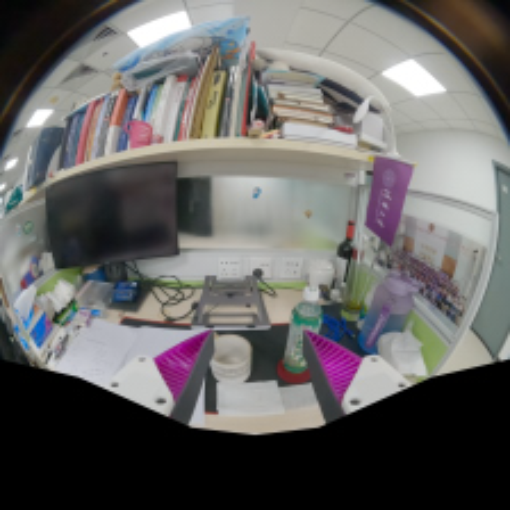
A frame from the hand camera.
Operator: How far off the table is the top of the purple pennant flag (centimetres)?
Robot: 47.0
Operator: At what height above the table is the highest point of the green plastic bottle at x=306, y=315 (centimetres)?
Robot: 21.2
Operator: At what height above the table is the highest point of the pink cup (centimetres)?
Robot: 58.2
